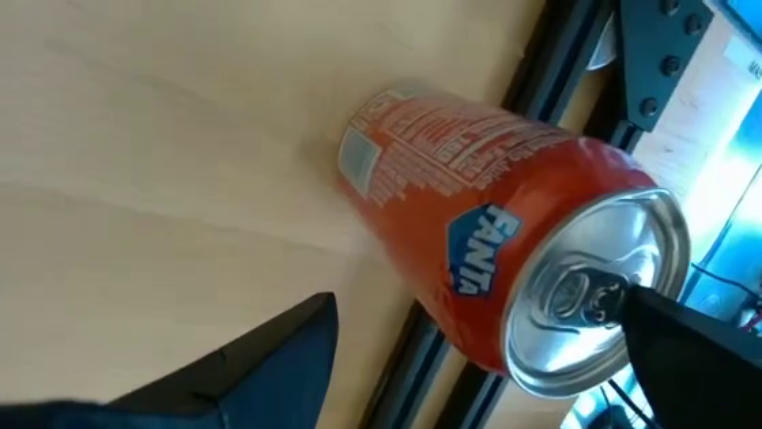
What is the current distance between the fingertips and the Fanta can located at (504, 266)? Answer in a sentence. From the fingertips, the distance to the Fanta can located at (504, 266) comes to 0.02 metres.
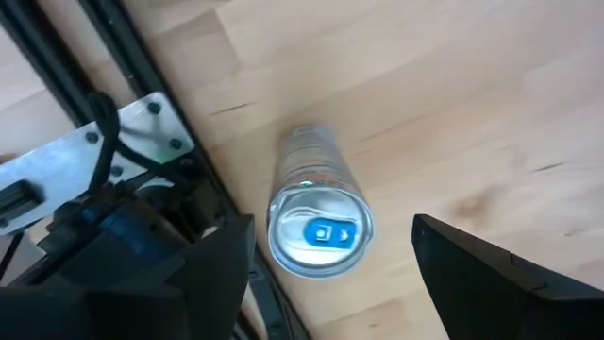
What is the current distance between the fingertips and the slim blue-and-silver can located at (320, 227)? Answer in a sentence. From the fingertips, the distance to the slim blue-and-silver can located at (320, 227) comes to 0.03 metres.
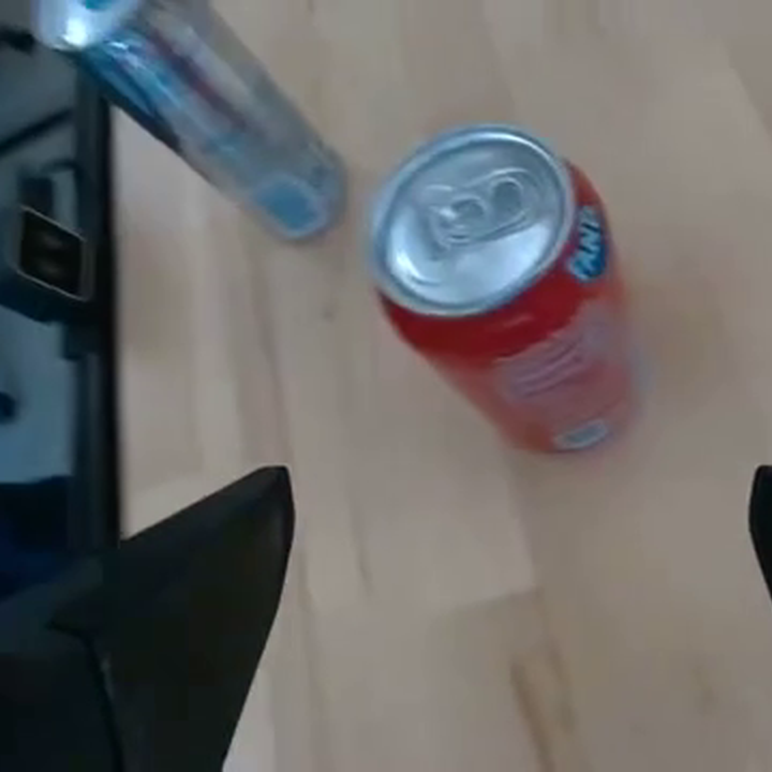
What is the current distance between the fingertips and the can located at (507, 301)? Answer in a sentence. From the fingertips, the distance to the can located at (507, 301) comes to 0.07 metres.
